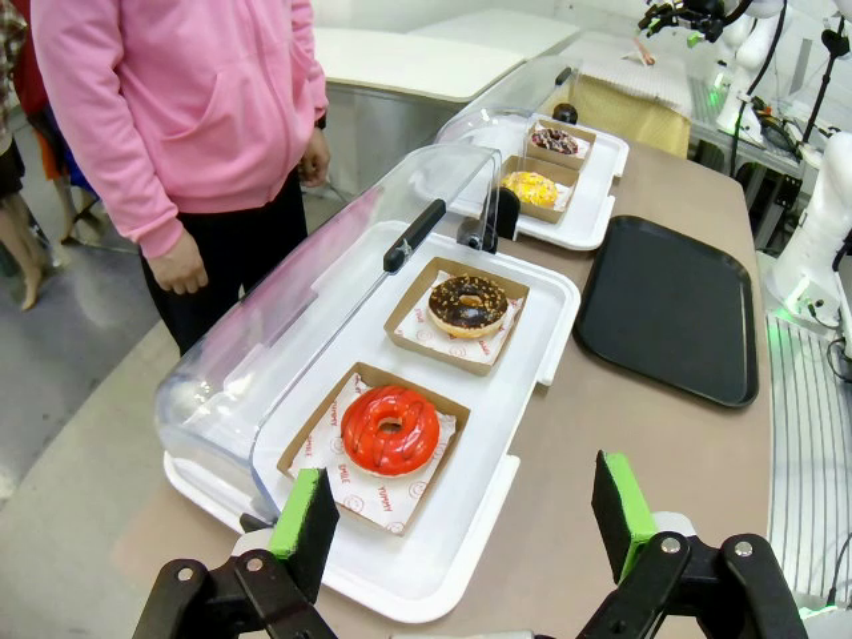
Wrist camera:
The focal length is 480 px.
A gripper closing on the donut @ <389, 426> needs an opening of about 0.091m.
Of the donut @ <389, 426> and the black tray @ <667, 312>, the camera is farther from the black tray.
